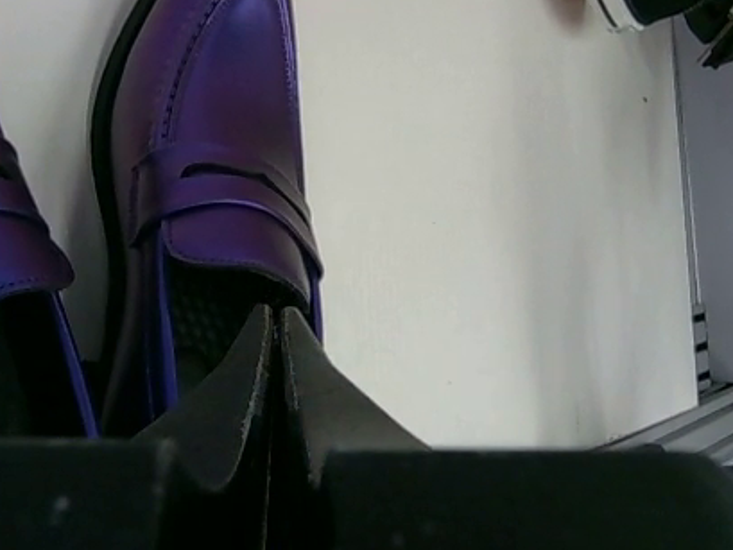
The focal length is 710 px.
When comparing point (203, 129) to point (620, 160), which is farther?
point (620, 160)

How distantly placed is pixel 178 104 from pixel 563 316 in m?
0.372

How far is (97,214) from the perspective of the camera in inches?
11.67

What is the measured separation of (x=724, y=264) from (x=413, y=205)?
49.1 centimetres

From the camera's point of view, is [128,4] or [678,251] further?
[678,251]

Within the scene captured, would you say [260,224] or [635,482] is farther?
[260,224]

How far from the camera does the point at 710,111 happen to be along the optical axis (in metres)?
0.760

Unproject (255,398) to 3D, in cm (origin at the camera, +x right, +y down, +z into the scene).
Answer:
(-1.5, 1.7, 9.6)

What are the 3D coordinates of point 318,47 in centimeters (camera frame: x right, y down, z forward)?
(-2.7, -12.7, 38.8)

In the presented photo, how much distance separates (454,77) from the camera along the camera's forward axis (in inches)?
18.50

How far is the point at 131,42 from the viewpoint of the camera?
29.1 cm

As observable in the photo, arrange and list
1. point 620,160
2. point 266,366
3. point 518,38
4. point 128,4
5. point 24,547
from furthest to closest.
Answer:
point 620,160 > point 518,38 > point 128,4 > point 266,366 > point 24,547

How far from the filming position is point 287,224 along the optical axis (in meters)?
0.264

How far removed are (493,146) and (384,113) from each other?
108 millimetres

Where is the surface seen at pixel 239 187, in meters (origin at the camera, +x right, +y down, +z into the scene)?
(-0.046, -0.032, 0.251)

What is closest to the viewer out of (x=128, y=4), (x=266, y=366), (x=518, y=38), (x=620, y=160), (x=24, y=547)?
(x=24, y=547)

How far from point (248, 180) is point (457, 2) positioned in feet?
0.932

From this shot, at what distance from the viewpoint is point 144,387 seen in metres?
0.233

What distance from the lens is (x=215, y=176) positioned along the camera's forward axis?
0.249 metres

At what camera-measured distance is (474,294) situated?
18.77 inches

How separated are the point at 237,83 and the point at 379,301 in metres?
0.173

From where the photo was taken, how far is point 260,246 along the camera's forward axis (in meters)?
0.245

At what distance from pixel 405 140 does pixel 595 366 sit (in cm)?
26.3
